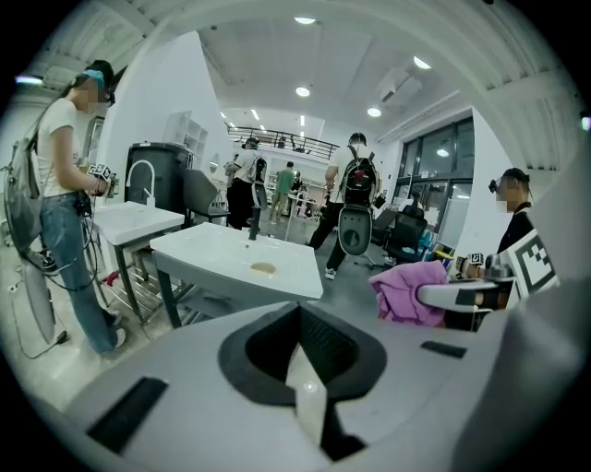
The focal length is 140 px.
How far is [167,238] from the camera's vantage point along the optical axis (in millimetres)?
472

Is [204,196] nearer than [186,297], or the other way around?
[186,297]

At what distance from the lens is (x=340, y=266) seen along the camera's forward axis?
5.875 feet

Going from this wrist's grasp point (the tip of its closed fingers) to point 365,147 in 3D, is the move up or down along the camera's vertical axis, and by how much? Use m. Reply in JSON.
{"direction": "up", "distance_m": 0.899}

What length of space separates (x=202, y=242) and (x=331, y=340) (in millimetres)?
648

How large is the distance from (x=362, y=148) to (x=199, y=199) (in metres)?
1.583

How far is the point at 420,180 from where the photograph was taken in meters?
3.458

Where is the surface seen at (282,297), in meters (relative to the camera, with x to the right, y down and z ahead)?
(-0.044, 0.196, 0.409)

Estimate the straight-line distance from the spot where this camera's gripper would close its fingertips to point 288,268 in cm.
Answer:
44.0

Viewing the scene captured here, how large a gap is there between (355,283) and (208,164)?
3677 mm

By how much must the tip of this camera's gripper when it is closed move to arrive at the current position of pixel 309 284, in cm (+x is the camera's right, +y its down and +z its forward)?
(4.0, 12.3, 36.0)

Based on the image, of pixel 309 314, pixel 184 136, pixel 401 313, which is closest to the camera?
pixel 309 314

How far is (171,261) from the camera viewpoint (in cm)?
39.5

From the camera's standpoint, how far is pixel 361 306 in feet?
3.549

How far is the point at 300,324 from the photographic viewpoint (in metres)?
0.095

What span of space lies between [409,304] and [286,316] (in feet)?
0.560

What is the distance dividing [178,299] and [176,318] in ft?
0.374

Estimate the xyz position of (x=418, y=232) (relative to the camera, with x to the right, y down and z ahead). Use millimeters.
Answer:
(1737, -24, 1595)

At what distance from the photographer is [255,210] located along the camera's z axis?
666 millimetres

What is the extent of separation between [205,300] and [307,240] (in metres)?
1.860

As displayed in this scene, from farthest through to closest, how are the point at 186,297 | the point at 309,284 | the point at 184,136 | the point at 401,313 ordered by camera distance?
the point at 184,136 > the point at 186,297 > the point at 309,284 > the point at 401,313

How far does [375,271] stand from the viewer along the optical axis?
184.6 centimetres

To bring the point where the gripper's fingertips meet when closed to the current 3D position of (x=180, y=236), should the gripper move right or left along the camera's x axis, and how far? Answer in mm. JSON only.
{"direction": "left", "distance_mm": 534}

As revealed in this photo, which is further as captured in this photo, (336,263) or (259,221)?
(336,263)

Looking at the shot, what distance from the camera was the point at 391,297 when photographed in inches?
6.16

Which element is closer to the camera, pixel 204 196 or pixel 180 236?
pixel 180 236

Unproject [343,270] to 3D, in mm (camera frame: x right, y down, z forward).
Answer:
(615, 466, 1705)
